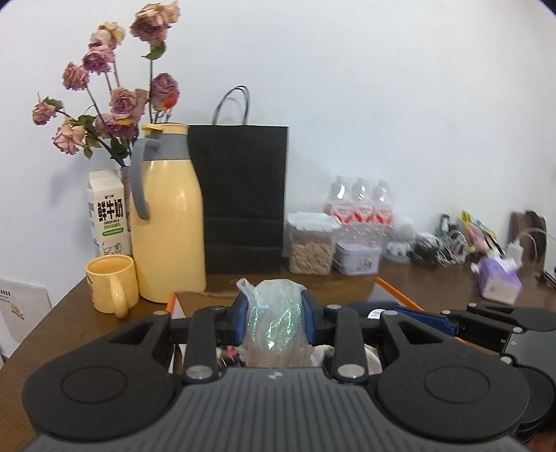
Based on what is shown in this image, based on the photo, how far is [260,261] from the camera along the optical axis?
0.576 m

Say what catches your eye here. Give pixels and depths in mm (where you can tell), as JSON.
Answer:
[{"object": "yellow mug", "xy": [111, 283], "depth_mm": 338}, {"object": "tissue pack", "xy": [499, 282]}, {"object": "milk carton", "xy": [108, 216], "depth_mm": 449}, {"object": "crumpled clear plastic bag", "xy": [275, 323]}, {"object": "black paper bag", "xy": [243, 195], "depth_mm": 544}, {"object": "brown table", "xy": [434, 285], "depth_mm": 537}]

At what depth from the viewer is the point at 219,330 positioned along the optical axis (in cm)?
10.6

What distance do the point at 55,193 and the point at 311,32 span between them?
34.54 inches

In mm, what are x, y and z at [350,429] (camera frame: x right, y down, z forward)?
(14, 37, 37)

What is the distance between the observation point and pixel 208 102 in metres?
0.577

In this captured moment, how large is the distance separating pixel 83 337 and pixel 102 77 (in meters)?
0.660

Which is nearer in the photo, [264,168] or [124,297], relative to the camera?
[124,297]

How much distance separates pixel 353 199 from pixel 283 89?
342mm

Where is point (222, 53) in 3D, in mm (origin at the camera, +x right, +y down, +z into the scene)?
(-139, -463, 545)

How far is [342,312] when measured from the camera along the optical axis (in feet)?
0.343

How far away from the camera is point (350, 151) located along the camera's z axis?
655 mm

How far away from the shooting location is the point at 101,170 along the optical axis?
22.69 inches

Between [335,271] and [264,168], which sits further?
[335,271]

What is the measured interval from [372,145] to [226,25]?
0.526 metres

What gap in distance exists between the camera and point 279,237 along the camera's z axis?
571 millimetres

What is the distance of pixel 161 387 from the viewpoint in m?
0.048

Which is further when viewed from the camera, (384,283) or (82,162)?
(82,162)
